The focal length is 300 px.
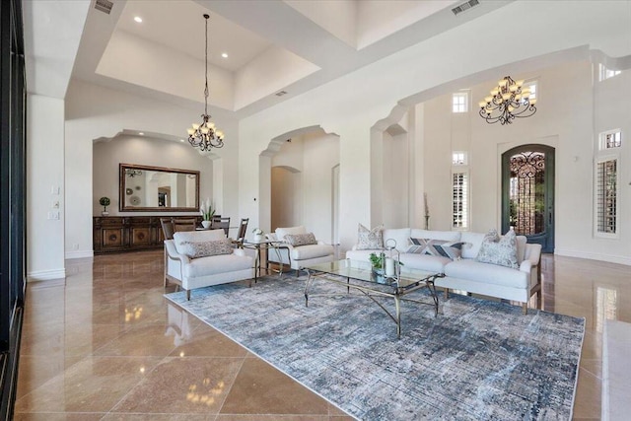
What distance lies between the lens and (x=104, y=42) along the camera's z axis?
5387 millimetres

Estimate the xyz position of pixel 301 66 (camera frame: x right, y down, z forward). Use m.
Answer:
(-0.31, -3.14, 6.65)

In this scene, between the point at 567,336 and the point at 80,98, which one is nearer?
the point at 567,336

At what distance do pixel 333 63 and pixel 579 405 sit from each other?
233 inches

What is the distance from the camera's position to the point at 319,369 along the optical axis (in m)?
2.24

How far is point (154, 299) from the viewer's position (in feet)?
12.9

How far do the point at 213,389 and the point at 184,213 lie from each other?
8095mm

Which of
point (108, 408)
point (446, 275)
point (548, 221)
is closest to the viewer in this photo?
point (108, 408)

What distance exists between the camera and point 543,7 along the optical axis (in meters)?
3.99

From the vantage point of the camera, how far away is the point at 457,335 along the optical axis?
2783 millimetres

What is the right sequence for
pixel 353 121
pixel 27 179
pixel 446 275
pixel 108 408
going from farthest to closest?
pixel 353 121
pixel 27 179
pixel 446 275
pixel 108 408

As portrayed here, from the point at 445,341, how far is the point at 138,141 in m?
9.05

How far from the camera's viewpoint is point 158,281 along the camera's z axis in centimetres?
490

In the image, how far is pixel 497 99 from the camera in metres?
6.25

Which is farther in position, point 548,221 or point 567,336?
point 548,221

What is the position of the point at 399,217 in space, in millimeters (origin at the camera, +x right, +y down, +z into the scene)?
(2324, 190, 8398)

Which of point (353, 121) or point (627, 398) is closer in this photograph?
point (627, 398)

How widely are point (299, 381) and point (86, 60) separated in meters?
7.13

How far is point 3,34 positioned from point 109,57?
549 cm

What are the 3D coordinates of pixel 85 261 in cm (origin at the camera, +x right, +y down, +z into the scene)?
(-490, 109, 649)

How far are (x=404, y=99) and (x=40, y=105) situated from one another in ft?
19.8

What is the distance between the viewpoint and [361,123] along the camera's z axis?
20.9 ft

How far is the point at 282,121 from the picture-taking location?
26.7ft
